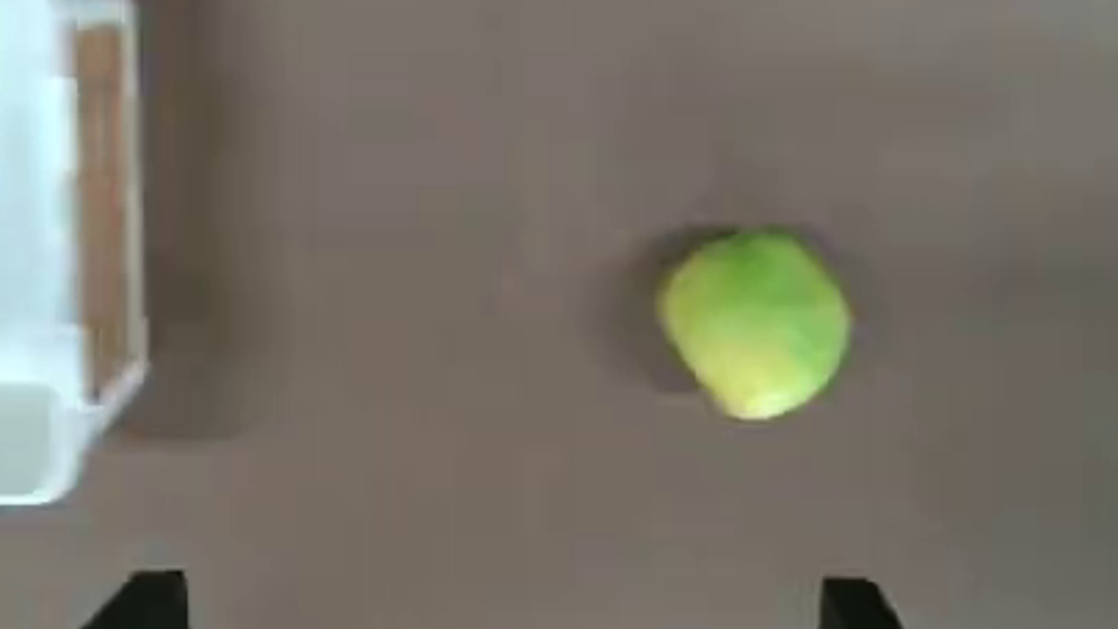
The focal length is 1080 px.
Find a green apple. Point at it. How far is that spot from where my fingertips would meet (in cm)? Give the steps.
Where the fingertips would meet: at (511, 591), depth ≈ 15.6 cm
Green apple: at (757, 313), depth ≈ 45.5 cm
Ahead = object depth - fingertip depth = 45.5 - 15.6 = 29.9 cm
Right of the fingertips ≈ 8.9 cm
Down from the fingertips ≈ -2.1 cm
Straight-line distance = √(ahead² + right² + down²) = √(29.9² + 8.9² + (-2.1)²) = 31.3 cm
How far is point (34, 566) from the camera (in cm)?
54.8
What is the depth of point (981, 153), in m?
0.502
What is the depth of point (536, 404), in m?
0.529
